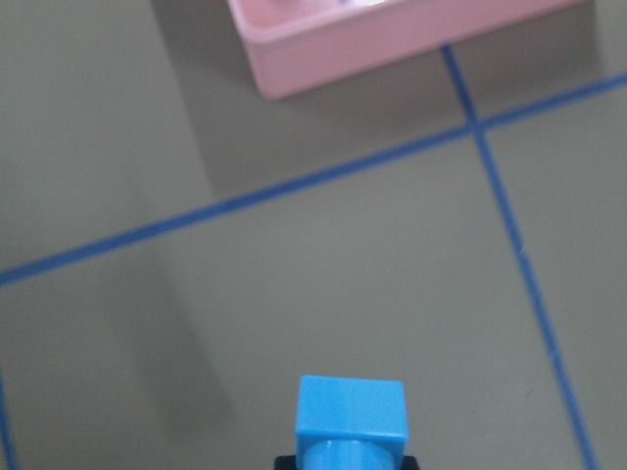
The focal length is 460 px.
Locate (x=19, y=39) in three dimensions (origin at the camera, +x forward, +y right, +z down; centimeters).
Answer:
(35.7, -23.3, -15.6)

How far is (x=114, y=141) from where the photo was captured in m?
0.352

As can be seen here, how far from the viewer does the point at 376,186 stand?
1.178 ft

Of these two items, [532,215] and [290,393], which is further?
[532,215]

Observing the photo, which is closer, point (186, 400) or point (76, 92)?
point (186, 400)

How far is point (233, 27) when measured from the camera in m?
0.368

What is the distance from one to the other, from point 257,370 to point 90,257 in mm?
151

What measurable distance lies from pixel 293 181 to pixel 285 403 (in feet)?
0.551

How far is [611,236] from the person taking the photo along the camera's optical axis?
0.365 metres

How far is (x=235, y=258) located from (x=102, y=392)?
0.136 metres

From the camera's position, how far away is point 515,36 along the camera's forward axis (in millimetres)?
379

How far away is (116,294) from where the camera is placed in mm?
338

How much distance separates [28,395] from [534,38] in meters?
0.483

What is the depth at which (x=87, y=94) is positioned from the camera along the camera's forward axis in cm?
35.5

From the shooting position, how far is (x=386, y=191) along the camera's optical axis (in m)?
0.359

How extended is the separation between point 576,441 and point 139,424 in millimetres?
326

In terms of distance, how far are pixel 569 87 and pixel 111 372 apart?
42.6 cm

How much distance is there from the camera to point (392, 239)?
0.355 m

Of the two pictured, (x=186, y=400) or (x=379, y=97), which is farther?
(x=379, y=97)

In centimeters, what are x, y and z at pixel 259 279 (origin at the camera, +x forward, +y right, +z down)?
(34.6, -4.2, 3.2)

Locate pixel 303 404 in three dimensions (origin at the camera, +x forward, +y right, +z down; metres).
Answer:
(0.161, -0.004, 0.059)
